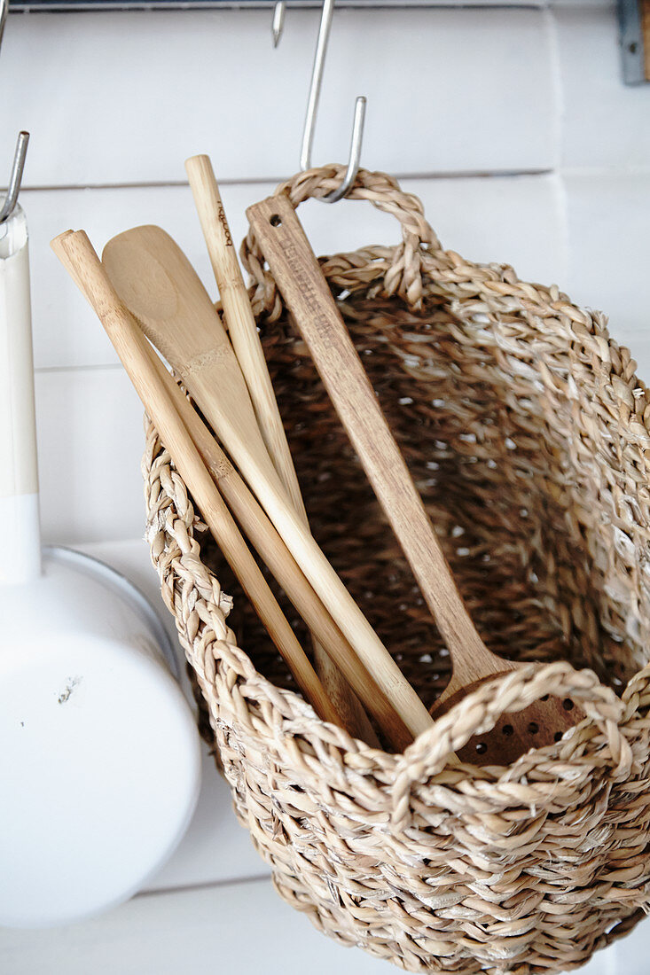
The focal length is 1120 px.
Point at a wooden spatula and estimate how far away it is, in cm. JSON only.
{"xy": [395, 485], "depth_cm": 47.5}
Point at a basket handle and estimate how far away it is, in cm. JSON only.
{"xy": [513, 701], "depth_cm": 36.3}
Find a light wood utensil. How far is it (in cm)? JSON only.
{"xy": [263, 393], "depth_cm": 47.7}
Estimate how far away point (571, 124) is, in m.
0.592
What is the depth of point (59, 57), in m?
0.532
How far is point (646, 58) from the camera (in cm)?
57.6
